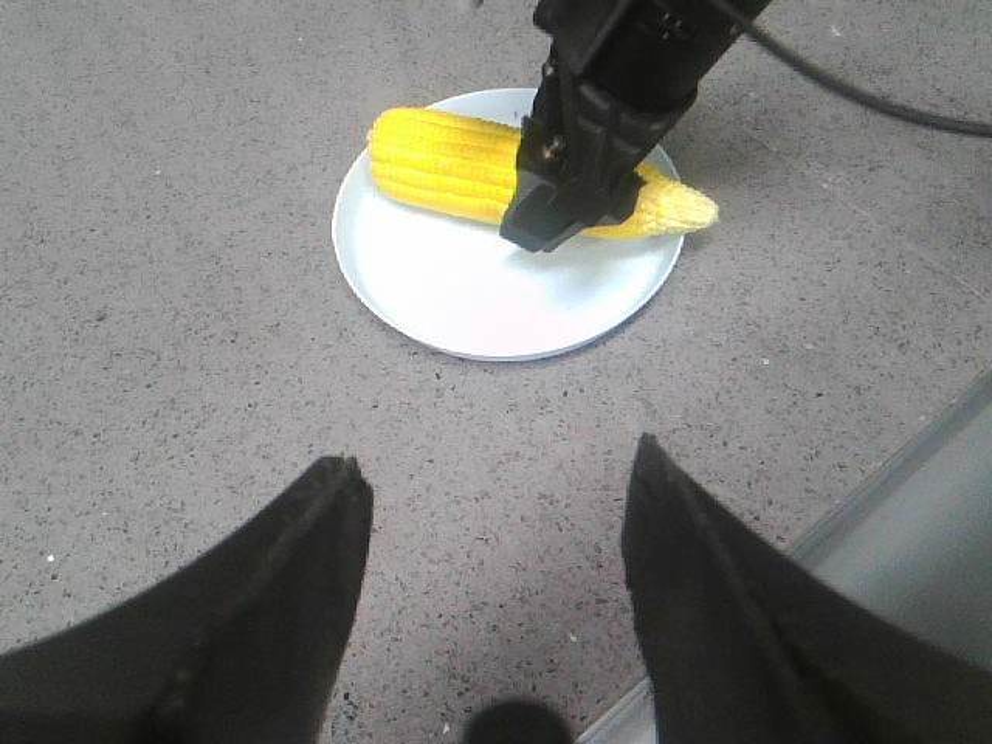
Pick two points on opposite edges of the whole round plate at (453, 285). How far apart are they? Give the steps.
Real span: about 15.9 cm
Opposite edges: (333, 232), (634, 312)
Apparent span = sqrt((634 - 333)^2 + (312 - 232)^2) = 311 px
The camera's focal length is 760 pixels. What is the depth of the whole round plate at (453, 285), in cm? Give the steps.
Depth = focal length * real span / apparent span = 760 * 15.9 / 311 = 38.9 cm
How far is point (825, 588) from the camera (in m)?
0.082
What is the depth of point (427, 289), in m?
0.388
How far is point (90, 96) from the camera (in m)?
0.497
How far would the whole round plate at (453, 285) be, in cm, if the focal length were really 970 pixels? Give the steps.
Depth = focal length * real span / apparent span = 970 * 15.9 / 311 = 49.6 cm
